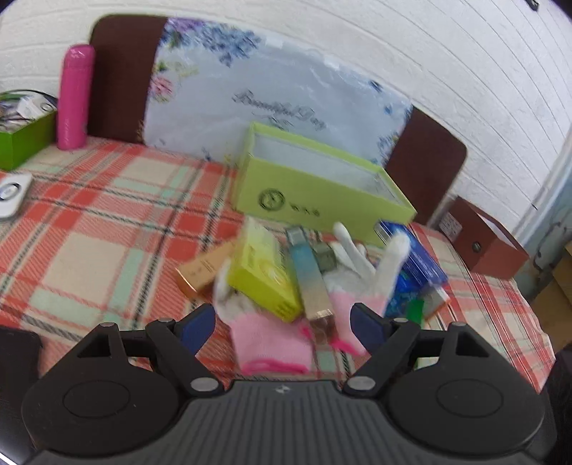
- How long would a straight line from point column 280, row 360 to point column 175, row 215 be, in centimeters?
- Estimated: 22.1 centimeters.
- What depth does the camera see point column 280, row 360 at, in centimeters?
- 20.2 centimeters, roughly.
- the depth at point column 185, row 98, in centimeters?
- It's about 39.7 centimeters away.
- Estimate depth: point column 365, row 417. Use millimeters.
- Roughly 45 millimeters from the viewpoint.
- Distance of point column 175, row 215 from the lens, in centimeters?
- It's roughly 32.0 centimeters from the lens.
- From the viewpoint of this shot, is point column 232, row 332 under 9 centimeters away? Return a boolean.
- false
